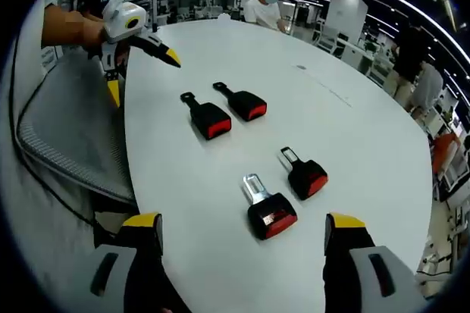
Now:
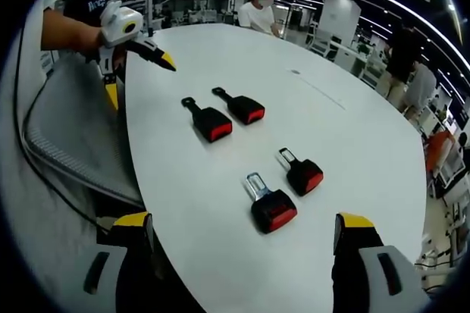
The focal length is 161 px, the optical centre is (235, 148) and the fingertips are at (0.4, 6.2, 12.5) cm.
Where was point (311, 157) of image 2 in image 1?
[315, 157]
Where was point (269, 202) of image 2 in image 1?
[267, 207]
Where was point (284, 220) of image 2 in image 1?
[283, 227]
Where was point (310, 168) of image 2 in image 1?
[313, 170]
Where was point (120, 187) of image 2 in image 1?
[115, 186]
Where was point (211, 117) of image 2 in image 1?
[209, 113]
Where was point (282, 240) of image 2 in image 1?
[280, 247]
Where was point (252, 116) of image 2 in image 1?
[253, 112]
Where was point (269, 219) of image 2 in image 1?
[267, 225]
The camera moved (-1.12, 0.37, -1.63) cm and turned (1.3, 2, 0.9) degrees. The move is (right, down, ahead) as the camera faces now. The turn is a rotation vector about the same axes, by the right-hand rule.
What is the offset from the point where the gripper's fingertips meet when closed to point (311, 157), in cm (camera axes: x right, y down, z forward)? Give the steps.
In image 1: (315, 157)
Lens distortion: small
Corrected for the turn = (315, 157) rotated by (-1.3, -2, -0.9) degrees = (308, 159)
Shift in x = 308 - 311 = -3 px, too small to triangulate
Estimated depth: about 30.3 cm
Right of the camera: about 15.7 cm
Down from the camera: about 1.8 cm
Offset = (right, down, depth) - fingertips = (15.7, 1.8, 30.3) - (0.4, 6.2, 12.5) = (15.3, -4.4, 17.8) cm
Between the fingers? no
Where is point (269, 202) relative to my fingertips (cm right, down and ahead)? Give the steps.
In image 1: (267, 207)
Lens distortion: small
Corrected for the turn = (267, 207) rotated by (-1.3, -2, -0.9) degrees = (262, 210)
Shift in y = 210 - 202 = 8 px, too small to triangulate
Estimated depth: about 20.2 cm
Right of the camera: about 4.5 cm
Down from the camera: about 7.2 cm
Offset = (right, down, depth) - fingertips = (4.5, 7.2, 20.2) - (0.4, 6.2, 12.5) = (4.1, 1.0, 7.7) cm
Between the fingers? no
